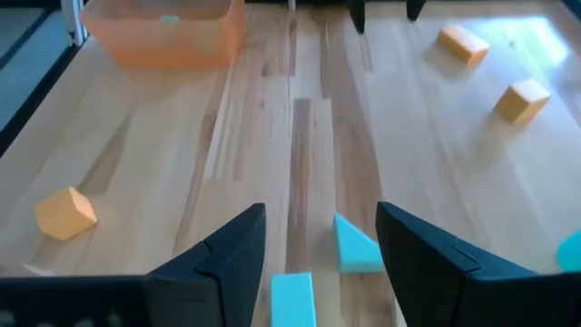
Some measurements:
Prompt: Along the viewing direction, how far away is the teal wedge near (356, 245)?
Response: Somewhere near 22.2 cm.

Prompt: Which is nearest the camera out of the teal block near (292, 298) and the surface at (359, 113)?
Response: The teal block near (292, 298) is closest.

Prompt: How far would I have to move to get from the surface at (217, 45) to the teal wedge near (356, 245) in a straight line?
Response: I'd say 29.2 cm.

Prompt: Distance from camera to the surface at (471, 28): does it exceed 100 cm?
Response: No

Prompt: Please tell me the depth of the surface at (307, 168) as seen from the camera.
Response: I'd estimate 29.7 cm.

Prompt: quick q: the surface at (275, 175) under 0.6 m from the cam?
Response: Yes

